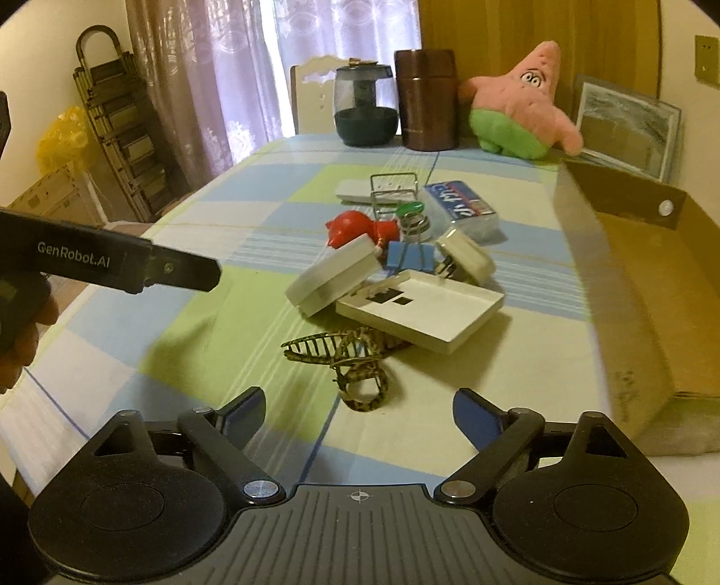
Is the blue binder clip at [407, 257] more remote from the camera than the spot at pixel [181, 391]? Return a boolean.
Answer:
true
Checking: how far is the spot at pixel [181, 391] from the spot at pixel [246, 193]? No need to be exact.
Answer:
Roughly 35 cm.
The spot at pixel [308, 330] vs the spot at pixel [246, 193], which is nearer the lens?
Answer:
The spot at pixel [308, 330] is nearer the lens.
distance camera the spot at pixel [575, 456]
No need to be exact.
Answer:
The depth is 6 cm.
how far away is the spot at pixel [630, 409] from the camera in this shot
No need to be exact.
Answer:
The camera is 14 cm from the spot at pixel [630, 409].
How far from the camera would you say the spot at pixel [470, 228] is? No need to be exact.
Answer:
30 cm from the camera.
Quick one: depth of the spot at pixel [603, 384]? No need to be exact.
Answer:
18 cm or so.
